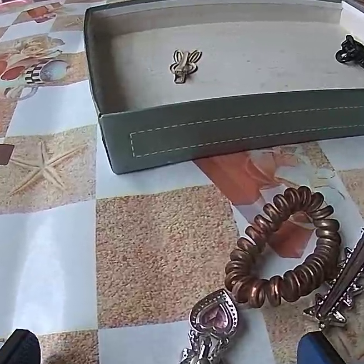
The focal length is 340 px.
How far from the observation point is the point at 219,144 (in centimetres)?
17.8

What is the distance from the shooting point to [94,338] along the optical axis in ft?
0.373

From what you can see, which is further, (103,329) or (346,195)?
(346,195)

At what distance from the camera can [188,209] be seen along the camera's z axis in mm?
158

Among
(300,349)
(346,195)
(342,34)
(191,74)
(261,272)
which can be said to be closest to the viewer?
(300,349)

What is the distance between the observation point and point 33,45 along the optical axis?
31.3 cm

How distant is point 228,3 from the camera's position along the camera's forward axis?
321 mm

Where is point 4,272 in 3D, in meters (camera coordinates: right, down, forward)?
(-0.079, 0.038, 0.133)

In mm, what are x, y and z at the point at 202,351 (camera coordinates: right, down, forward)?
(7, 57, 107)

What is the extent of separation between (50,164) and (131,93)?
0.256ft

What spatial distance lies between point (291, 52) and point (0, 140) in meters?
0.239

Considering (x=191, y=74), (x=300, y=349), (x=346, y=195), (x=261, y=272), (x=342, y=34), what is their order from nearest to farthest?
(x=300, y=349) < (x=261, y=272) < (x=346, y=195) < (x=191, y=74) < (x=342, y=34)

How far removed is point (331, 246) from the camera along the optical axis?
0.130 m

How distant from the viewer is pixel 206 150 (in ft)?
0.586

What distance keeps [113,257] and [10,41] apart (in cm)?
31.6

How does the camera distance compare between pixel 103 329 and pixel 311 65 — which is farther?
pixel 311 65

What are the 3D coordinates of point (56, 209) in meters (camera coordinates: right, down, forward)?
(-0.061, 0.012, 0.159)

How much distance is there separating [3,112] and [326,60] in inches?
10.20

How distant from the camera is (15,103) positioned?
22.9 cm

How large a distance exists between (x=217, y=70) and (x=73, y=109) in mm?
107

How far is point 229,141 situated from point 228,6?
0.719 ft

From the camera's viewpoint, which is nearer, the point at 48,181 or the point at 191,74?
the point at 48,181

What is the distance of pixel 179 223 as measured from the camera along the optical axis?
0.152 m
